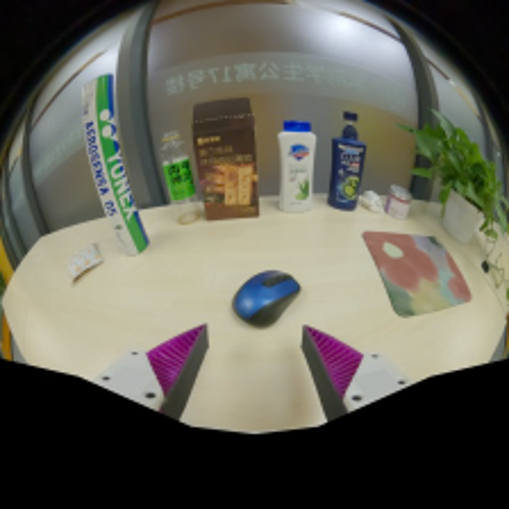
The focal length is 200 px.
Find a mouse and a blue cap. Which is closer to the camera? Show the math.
Mouse: pixel (264, 298), depth ≈ 21.9 cm
Blue cap: pixel (294, 126), depth ≈ 32.0 cm
Comparison: 21.9 < 32.0
Closer to the camera: mouse
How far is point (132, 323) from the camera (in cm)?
23.5
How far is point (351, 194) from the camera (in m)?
0.41
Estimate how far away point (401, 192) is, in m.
0.38
